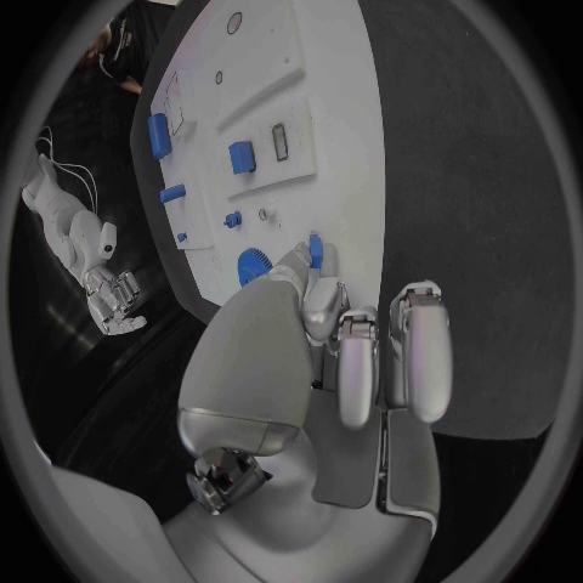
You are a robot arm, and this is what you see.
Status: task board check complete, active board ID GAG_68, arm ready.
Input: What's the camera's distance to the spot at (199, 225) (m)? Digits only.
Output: 0.223
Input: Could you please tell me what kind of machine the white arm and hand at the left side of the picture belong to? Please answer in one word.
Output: Robot
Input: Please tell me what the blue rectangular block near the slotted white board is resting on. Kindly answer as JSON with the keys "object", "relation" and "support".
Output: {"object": "blue rectangular block", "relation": "on", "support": "white board"}
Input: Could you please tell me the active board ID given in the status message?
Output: The active board ID is GAG_68.
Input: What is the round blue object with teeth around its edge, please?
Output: A blue gear
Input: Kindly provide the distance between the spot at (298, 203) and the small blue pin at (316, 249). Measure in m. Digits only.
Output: 0.039
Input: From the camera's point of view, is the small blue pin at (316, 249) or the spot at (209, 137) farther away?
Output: spot at (209, 137)
